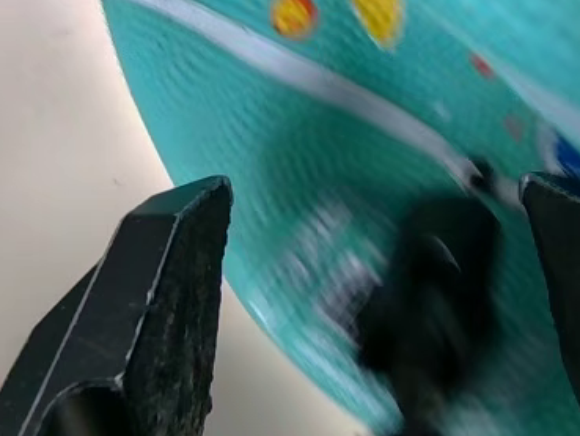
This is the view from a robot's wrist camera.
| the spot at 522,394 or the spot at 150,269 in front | The spot at 150,269. |
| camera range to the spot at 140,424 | 0.064 m. |
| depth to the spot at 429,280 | 0.096 m. |
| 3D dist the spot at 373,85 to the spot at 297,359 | 0.053 m. |
